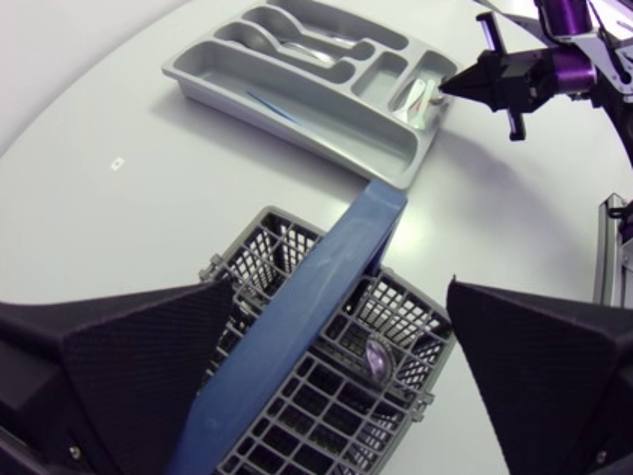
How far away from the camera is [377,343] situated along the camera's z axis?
0.613ft

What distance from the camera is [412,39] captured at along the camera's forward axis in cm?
45.3

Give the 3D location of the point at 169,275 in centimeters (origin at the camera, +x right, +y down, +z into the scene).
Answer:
(-15.0, 4.1, 32.5)

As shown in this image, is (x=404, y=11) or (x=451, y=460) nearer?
(x=451, y=460)

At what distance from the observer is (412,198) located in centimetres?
37.3

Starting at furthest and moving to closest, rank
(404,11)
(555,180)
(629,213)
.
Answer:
(404,11) → (555,180) → (629,213)

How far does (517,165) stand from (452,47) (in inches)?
11.17

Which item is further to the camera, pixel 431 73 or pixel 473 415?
pixel 431 73

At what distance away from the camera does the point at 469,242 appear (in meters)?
0.351

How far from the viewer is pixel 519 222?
0.363 meters

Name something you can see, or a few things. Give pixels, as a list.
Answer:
- blue handle (321, 282)

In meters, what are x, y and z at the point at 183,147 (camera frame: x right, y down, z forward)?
(-0.170, -0.110, 0.397)

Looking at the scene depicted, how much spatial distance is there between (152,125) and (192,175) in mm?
116

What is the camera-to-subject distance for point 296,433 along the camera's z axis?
164mm

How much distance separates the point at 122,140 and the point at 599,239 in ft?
2.194

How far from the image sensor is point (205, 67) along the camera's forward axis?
1.463 feet

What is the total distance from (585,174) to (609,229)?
11.9 cm

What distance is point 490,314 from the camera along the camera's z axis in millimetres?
77
